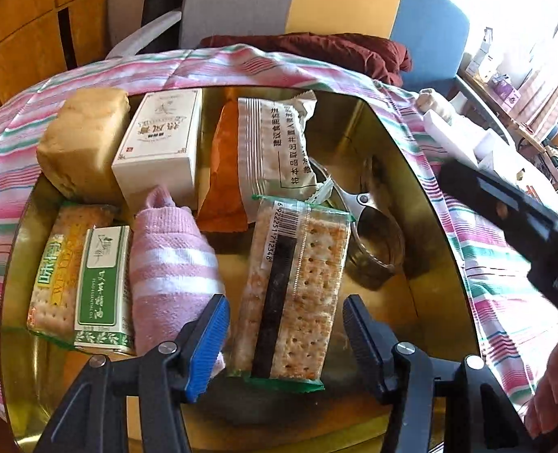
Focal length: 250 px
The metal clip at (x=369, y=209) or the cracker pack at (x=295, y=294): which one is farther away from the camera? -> Farther: the metal clip
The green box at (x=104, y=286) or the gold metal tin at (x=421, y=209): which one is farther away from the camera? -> Farther: the gold metal tin
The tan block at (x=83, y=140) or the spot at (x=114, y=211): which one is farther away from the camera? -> Farther: the spot at (x=114, y=211)
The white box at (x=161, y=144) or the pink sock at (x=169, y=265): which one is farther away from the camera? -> Farther: the white box
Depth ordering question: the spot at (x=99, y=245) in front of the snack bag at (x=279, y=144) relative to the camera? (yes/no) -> yes
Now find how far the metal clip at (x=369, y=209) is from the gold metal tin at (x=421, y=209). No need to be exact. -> 4cm or so.
